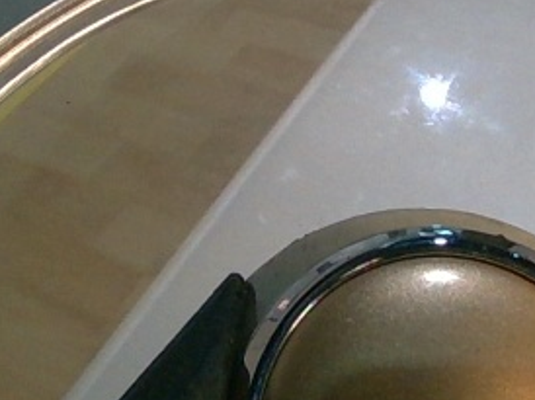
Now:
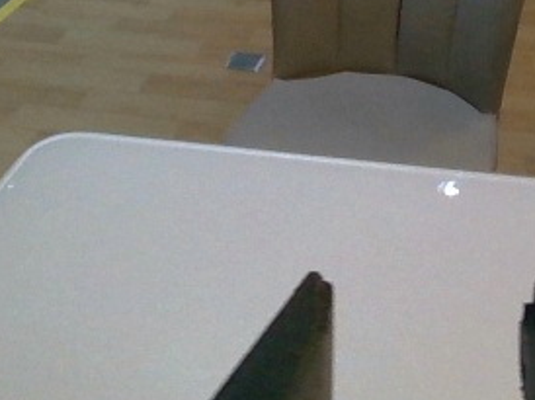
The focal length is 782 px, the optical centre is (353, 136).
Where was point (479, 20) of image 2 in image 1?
out of view
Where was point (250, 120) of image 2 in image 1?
out of view
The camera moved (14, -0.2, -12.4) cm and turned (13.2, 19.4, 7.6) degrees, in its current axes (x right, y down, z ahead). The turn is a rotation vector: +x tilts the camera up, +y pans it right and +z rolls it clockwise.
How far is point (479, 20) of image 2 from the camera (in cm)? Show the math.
Same point in image 1: out of view, so can't triangulate
Estimated depth ≈ 138.7 cm
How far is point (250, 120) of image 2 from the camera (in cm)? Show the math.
Same point in image 1: out of view, so can't triangulate
Estimated depth ≈ 141.8 cm
